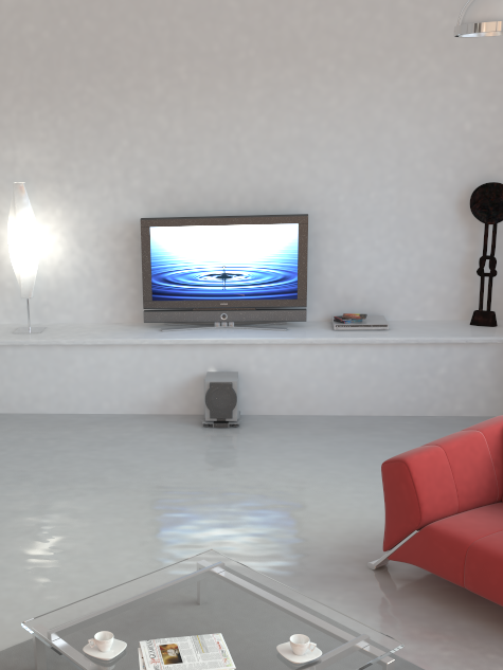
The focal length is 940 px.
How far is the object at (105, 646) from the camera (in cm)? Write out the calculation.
Endpoints: (88, 639), (117, 658)
Actual span ≈ 13.9 cm
Apparent span = √((117 − 88)² + (658 − 639)²) = 35 px
Depth = focal length × actual span / apparent span = 940 × 13.9 / 35 = 373.3 cm
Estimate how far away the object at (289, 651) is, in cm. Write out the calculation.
Endpoints: (276, 650), (321, 650)
Actual span ≈ 17.6 cm
Apparent span = 321 − 276 = 45 px
Depth = focal length × actual span / apparent span = 940 × 17.6 / 45 = 367.6 cm
